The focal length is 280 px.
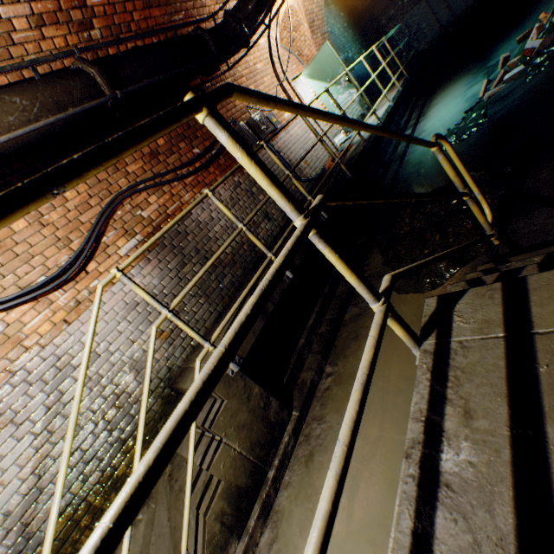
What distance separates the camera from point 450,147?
2.35 metres

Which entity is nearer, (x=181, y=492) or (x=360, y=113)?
(x=181, y=492)

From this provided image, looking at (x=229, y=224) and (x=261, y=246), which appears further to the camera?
(x=229, y=224)

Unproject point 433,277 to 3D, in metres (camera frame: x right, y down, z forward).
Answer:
(1.59, 0.00, 2.81)

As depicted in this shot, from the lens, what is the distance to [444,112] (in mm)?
6570

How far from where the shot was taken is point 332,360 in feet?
10.2

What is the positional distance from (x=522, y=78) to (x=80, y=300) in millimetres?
7082

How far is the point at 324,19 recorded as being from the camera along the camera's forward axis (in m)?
8.43

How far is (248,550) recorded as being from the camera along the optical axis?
213 centimetres

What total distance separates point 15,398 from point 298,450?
273 centimetres

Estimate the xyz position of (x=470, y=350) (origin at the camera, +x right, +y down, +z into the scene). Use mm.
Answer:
(700, 265, 1003)

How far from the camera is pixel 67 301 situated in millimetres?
3076

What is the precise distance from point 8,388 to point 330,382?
312cm

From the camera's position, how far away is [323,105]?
8.14 metres

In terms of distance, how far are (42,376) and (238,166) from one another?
303 cm

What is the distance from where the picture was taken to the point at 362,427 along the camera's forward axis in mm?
2258

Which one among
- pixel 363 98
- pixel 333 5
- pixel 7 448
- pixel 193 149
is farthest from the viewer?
pixel 333 5

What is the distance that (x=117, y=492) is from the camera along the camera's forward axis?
2896 millimetres

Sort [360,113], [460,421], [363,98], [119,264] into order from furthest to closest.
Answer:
[360,113]
[363,98]
[119,264]
[460,421]

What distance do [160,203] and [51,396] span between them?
2.65 metres

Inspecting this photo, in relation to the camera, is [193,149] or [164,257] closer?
[164,257]

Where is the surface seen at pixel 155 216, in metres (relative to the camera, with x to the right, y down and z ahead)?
(-1.73, -0.85, 3.94)

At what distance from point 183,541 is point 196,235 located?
136 inches
